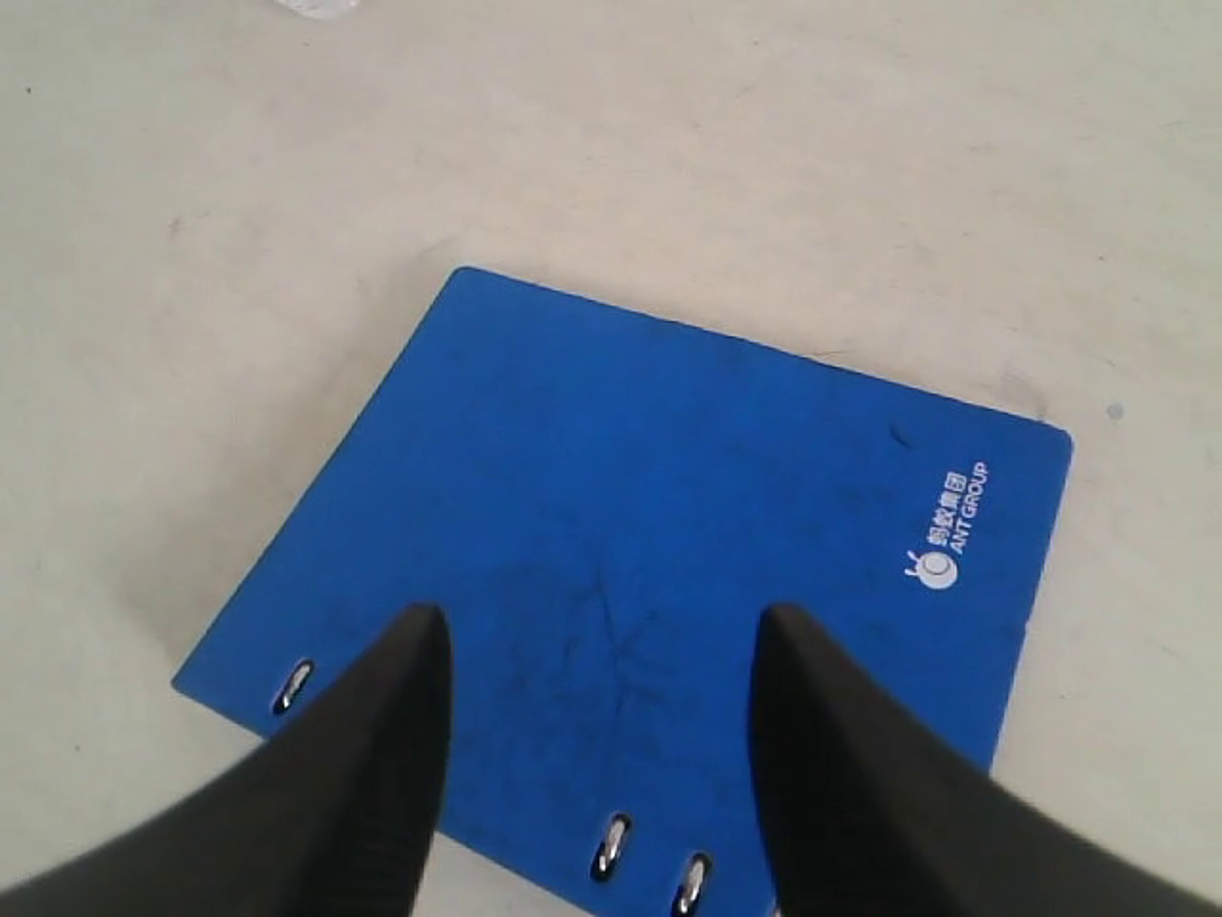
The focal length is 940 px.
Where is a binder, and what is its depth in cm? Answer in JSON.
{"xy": [596, 478], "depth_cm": 26.1}
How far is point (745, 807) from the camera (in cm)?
21.2
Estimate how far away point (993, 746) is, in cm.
21.1
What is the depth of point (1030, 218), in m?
0.296
